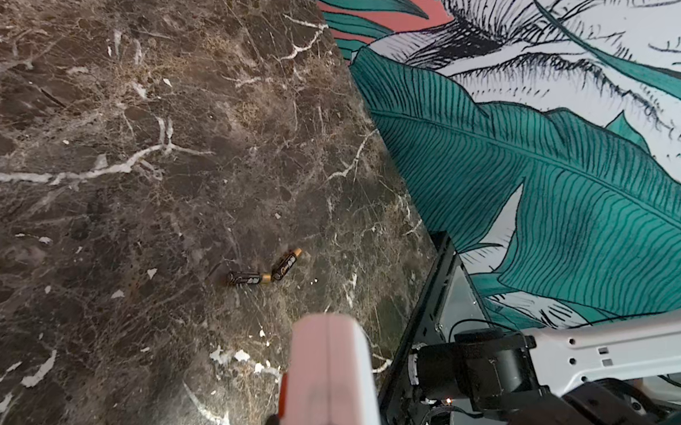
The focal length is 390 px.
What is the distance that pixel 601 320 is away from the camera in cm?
71.0

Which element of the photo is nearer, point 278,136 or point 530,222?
point 278,136

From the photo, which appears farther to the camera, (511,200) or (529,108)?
(511,200)

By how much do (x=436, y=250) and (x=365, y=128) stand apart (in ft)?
0.831

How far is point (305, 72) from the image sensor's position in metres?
0.532

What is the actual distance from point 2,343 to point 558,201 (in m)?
0.717

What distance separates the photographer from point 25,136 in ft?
0.785

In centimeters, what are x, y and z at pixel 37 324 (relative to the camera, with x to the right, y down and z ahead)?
(-17.8, 6.1, 21.8)

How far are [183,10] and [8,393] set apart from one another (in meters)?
0.335

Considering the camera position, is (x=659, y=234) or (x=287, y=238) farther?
(x=659, y=234)

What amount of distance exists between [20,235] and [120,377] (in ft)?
0.334

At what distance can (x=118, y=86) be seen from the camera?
301mm

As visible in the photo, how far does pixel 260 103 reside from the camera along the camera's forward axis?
1.430 feet

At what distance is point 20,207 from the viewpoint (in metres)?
0.227

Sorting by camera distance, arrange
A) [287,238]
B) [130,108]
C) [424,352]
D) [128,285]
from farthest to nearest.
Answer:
[424,352] → [287,238] → [130,108] → [128,285]

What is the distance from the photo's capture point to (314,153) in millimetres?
493

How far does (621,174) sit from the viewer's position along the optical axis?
60.8 cm

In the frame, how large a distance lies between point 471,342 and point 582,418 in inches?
13.04

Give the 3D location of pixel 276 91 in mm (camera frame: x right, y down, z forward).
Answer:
(-79, -137, 466)

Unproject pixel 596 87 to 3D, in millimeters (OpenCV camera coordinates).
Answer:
(367, -169, 576)

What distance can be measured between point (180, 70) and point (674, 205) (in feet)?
2.282

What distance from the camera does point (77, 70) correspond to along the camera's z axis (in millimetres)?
279

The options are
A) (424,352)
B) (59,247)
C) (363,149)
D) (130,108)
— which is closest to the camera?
(59,247)
